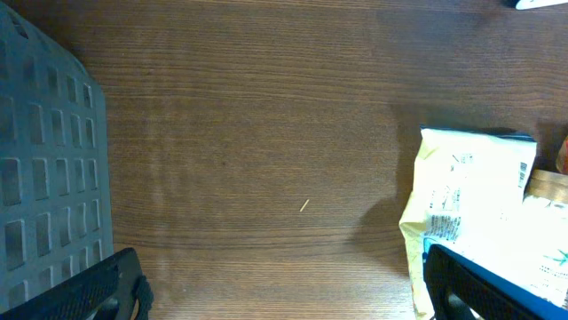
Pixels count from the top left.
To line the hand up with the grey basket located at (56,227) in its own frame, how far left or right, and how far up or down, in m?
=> left: 0.162 and down: 0.059
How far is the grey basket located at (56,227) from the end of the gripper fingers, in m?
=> 0.194
